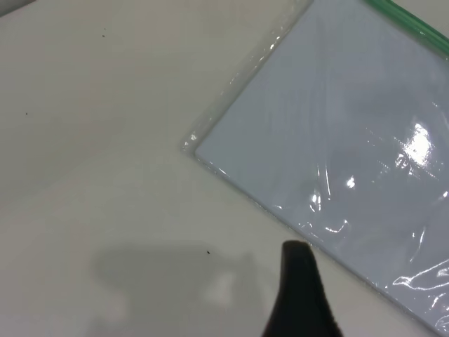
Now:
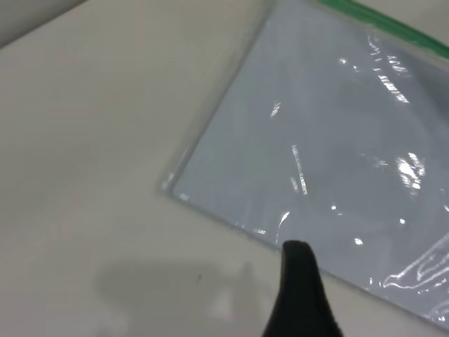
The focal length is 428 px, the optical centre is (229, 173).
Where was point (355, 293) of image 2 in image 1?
[363, 286]
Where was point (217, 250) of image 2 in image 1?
[230, 220]
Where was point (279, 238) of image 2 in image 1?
[295, 218]
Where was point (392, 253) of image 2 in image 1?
[408, 252]
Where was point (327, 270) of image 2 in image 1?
[339, 259]
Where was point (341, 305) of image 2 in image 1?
[347, 296]
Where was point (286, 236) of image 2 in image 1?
[302, 218]
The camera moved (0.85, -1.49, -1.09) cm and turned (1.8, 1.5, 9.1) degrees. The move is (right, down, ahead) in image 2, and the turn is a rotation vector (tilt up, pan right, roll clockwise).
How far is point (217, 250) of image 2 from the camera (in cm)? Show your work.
Match in image 1: (230, 220)
Lens distortion: small
Without the rotation = (230, 220) rotated by (-1.8, -1.5, -9.1) degrees = (227, 234)
Shift in y = 234 - 250 = -16 px
Pixels from centre = 234 - 173 = 61 px
Depth = (focal length · move down - pixels from centre · move ahead) / shift = (428 · (-1.49) - 61 · (-1.09)) / (-16) = (-637.72 - (-66.49)) / (-16) = -571.23 / (-16) = 35.7 cm
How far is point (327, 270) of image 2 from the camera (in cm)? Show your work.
Match in image 1: (339, 259)
Lens distortion: small
Without the rotation = (339, 259) rotated by (-1.8, -1.5, -9.1) degrees = (341, 255)
Shift in y = 255 - 270 = -15 px
Pixels from centre = 255 - 173 = 82 px
Depth = (focal length · move down - pixels from centre · move ahead) / shift = (428 · (-1.49) - 82 · (-1.09)) / (-15) = (-637.72 - (-89.38)) / (-15) = -548.34 / (-15) = 36.6 cm
